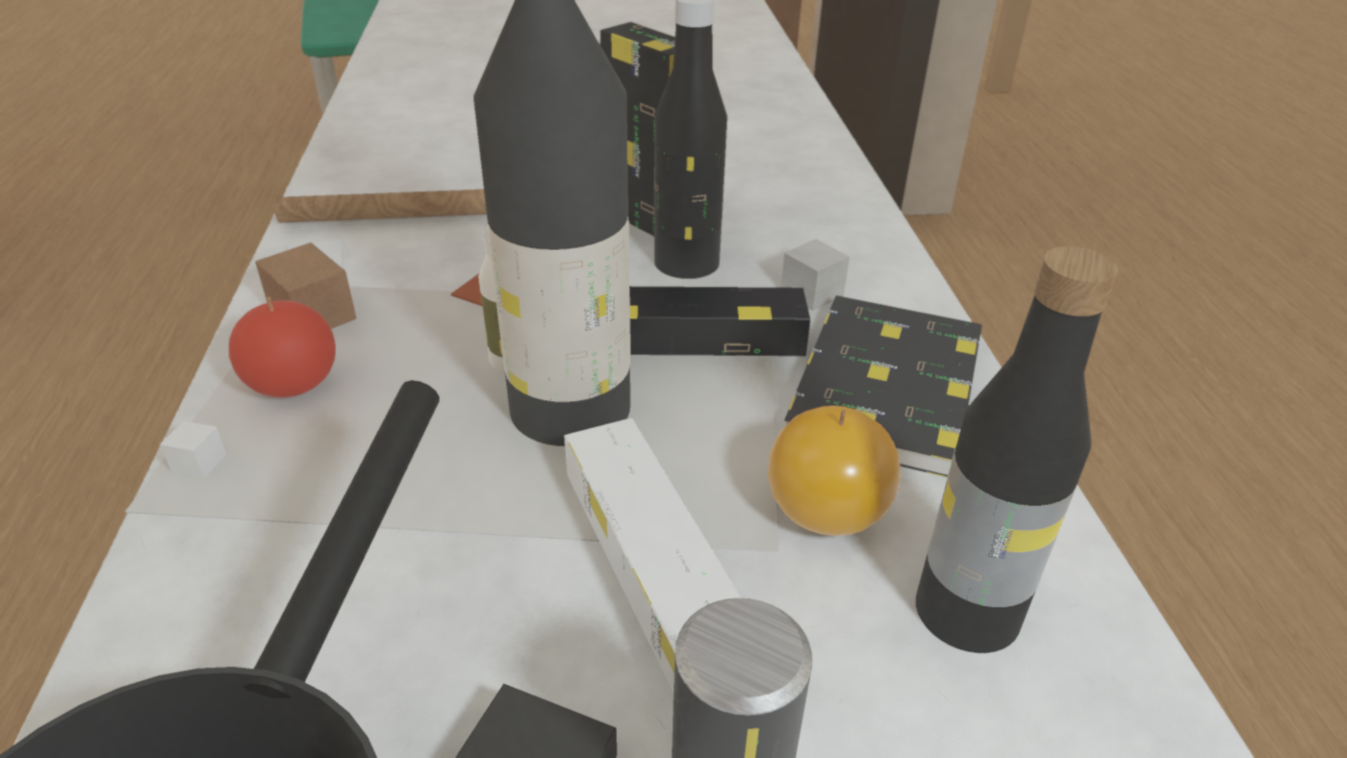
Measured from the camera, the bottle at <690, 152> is 75 cm away.
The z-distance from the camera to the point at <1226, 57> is 360 cm.
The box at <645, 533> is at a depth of 53 cm.
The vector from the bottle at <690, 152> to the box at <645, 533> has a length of 35 cm.
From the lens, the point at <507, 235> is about 56 cm away.
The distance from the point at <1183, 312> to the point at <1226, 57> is 205 cm.
